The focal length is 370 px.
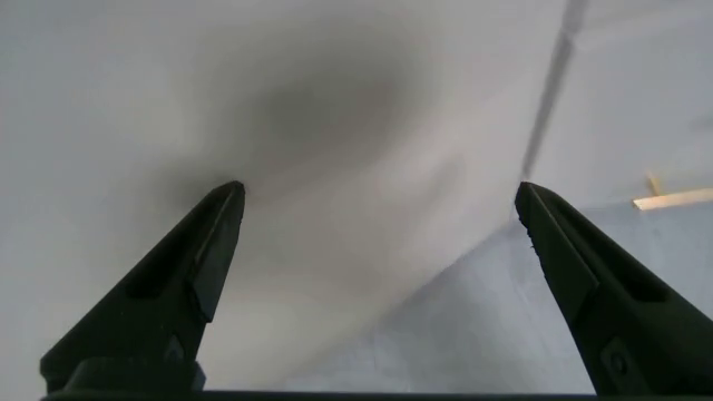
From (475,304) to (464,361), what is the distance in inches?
3.83

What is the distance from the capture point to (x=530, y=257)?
2.070 feet

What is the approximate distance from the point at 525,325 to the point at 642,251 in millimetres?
232

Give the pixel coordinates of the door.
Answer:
[334,145]

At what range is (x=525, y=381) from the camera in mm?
583

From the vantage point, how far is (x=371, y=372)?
26.57 inches

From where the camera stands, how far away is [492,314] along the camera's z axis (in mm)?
624

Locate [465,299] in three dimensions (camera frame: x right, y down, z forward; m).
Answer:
(0.192, 0.175, 0.646)

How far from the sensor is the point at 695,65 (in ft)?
0.728

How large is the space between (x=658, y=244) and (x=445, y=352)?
1.295ft

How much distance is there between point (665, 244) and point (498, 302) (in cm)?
28.2

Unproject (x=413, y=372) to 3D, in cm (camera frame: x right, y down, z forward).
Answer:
(10.2, 30.7, 64.8)

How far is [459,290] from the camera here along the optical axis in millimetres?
653

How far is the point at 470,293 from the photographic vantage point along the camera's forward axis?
64.5 cm

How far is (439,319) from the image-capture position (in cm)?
65.2
